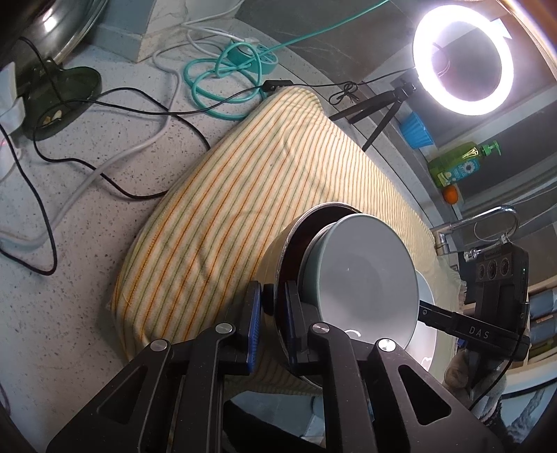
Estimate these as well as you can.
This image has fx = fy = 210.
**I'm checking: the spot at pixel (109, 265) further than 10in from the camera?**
No

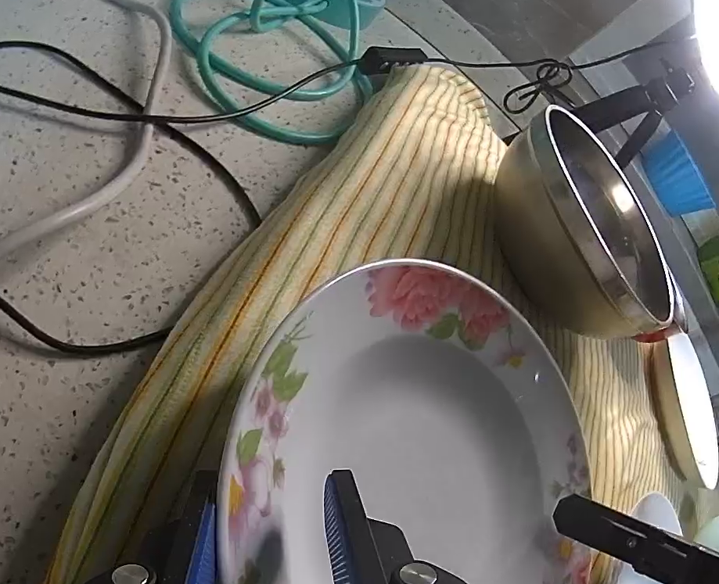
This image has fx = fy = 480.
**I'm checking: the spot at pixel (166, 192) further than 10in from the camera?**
No

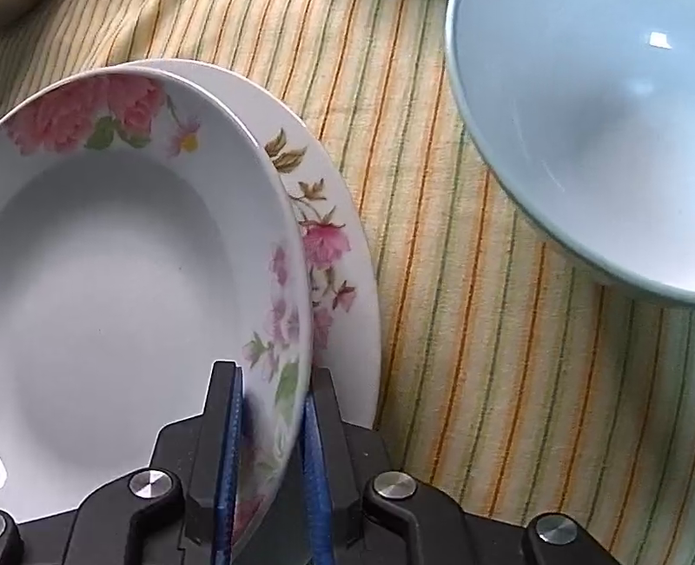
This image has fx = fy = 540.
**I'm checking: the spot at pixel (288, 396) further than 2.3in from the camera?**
Yes

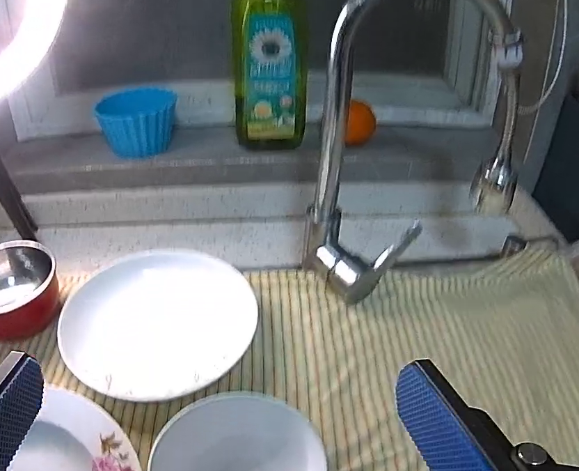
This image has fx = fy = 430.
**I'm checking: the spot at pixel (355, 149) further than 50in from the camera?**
No

